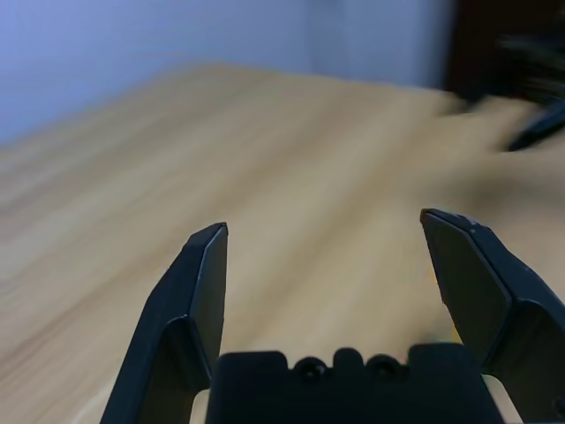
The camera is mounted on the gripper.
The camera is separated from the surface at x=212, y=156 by 61.2 cm.
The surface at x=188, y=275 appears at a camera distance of 8.9 cm.
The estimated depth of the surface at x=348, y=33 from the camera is 140.4 cm.
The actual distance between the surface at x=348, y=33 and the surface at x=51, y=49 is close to 108.1 cm.
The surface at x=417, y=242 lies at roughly 42.2 cm from the camera.
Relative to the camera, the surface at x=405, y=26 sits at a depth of 125.9 cm.
